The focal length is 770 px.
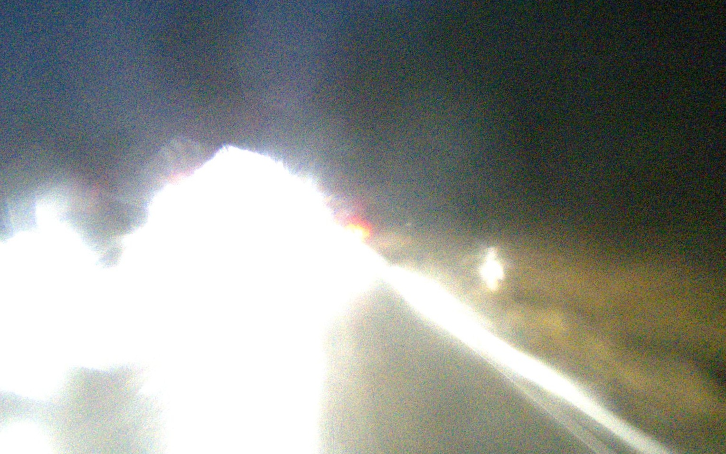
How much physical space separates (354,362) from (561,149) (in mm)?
19335

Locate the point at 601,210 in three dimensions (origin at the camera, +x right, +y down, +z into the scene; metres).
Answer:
(5.16, -0.34, 16.79)

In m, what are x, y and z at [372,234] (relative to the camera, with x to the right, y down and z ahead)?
(0.33, 0.27, 27.53)

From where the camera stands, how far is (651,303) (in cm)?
930

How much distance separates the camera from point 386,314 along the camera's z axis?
40.2ft

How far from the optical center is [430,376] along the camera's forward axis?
7.61 m

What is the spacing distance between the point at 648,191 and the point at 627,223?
1.67 metres

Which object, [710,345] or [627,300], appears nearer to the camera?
[710,345]

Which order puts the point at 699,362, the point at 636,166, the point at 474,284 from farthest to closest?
the point at 636,166, the point at 474,284, the point at 699,362

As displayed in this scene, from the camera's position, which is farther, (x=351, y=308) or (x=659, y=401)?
(x=351, y=308)

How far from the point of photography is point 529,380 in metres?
7.49

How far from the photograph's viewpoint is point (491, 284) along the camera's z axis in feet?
41.4

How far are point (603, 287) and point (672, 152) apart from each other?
644cm

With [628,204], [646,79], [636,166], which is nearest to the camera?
[628,204]

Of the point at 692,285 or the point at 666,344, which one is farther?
the point at 692,285

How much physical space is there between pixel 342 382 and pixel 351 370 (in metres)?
0.48

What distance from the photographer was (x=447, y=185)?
43.2 meters

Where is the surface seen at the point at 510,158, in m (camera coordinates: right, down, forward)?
(5.43, -2.38, 28.35)

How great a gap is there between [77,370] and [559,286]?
7.73m

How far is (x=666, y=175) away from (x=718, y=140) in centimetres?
212

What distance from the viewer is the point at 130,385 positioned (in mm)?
6999

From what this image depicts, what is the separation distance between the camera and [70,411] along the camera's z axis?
6.11 metres

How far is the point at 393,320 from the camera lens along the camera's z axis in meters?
11.7
